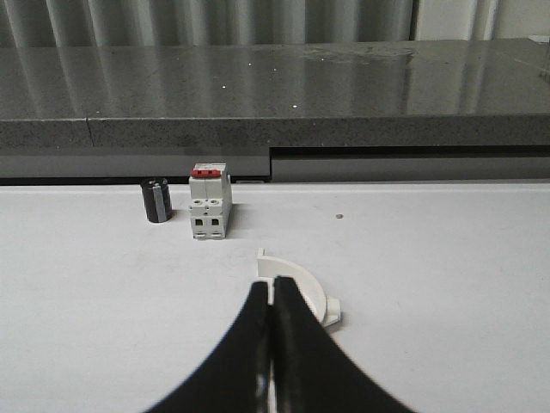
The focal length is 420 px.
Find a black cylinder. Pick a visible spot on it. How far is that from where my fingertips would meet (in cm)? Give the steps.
Where the fingertips would meet: pixel (283, 312), depth ≈ 11.7 cm
Black cylinder: pixel (155, 193), depth ≈ 47.9 cm
Ahead = object depth - fingertip depth = 47.9 - 11.7 = 36.2 cm
Right of the fingertips ≈ -13.4 cm
Down from the fingertips ≈ -3.6 cm
Distance = √(ahead² + right² + down²) = √(36.2² + (-13.4)² + (-3.6)²) = 38.8 cm
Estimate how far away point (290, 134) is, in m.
0.536
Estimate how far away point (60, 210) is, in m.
0.531
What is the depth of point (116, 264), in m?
0.432
